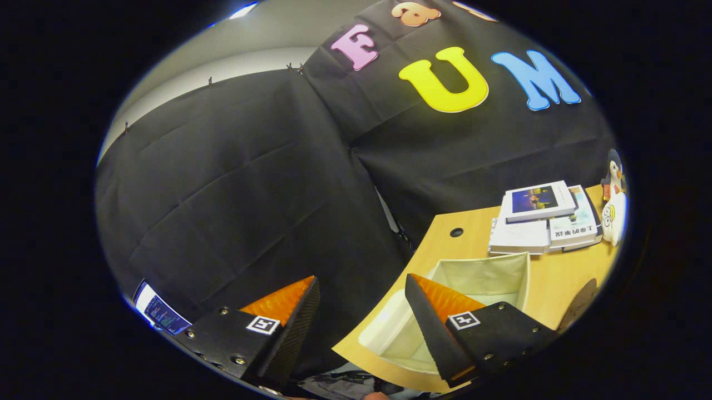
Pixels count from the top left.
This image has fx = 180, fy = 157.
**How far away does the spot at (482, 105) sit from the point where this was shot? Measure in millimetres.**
466 millimetres.

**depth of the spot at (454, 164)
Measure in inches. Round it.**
28 inches.

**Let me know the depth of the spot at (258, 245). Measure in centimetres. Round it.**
62 centimetres.

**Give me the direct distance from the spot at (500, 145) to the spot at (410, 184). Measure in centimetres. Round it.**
50 centimetres.

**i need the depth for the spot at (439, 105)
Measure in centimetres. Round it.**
58 centimetres.

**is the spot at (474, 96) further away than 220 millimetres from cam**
Yep.

